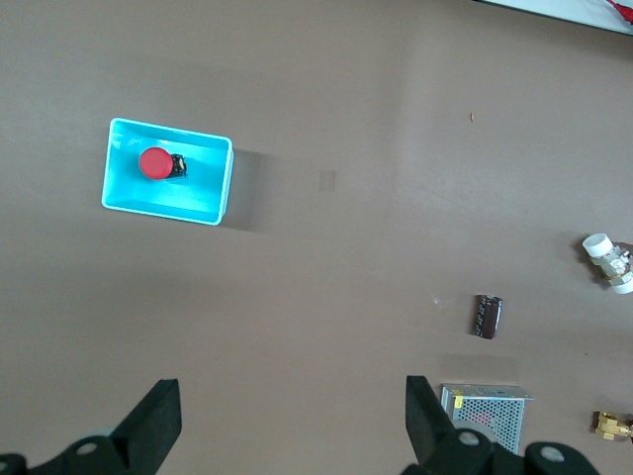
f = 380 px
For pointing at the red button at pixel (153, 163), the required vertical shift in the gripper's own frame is up.
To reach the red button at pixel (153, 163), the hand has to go left.
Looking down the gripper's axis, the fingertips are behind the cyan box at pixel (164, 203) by 38.9 centimeters.
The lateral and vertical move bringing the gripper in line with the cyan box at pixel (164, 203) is 21.1 centimeters left and 8.3 centimeters up.
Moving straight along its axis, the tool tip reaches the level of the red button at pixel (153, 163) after 30.7 centimeters.
